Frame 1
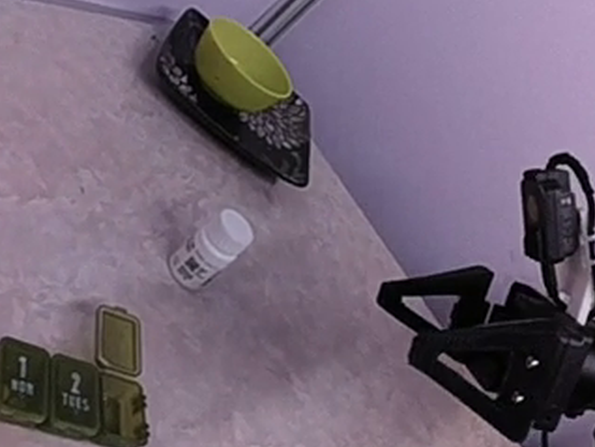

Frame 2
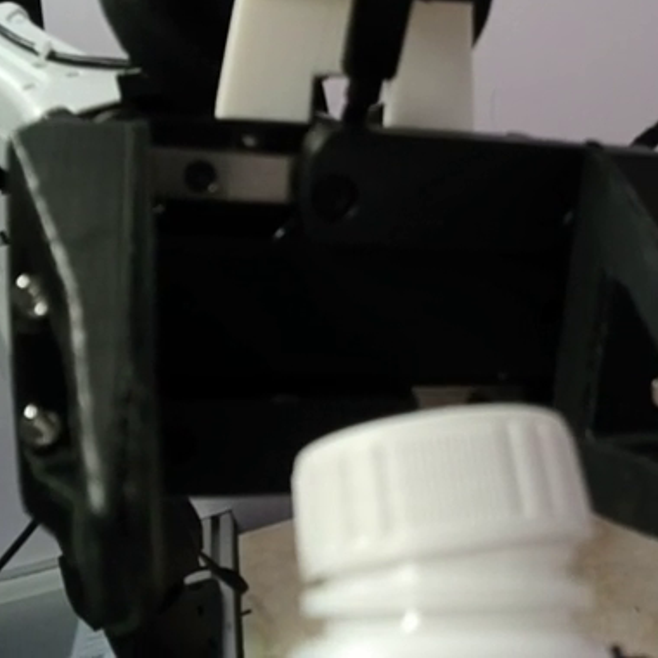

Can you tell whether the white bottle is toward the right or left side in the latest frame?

right

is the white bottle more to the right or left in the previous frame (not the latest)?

left

